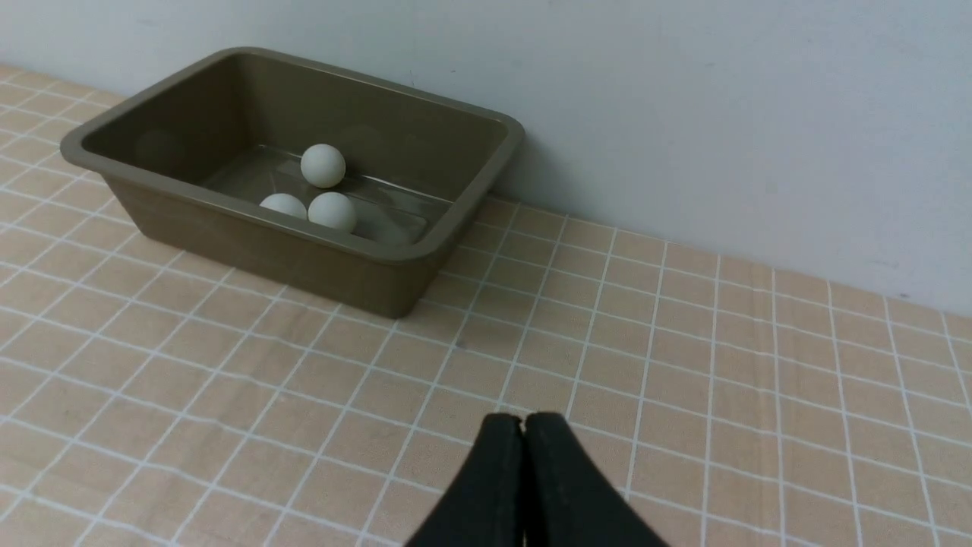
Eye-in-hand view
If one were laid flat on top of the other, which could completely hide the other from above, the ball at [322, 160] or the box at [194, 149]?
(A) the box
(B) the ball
(A) the box
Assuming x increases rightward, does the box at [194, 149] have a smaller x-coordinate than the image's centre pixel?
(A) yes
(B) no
(A) yes
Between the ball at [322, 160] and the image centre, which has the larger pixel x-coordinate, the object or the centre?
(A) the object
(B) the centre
(B) the centre
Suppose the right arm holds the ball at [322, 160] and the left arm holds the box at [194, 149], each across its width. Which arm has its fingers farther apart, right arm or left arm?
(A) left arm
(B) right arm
(A) left arm
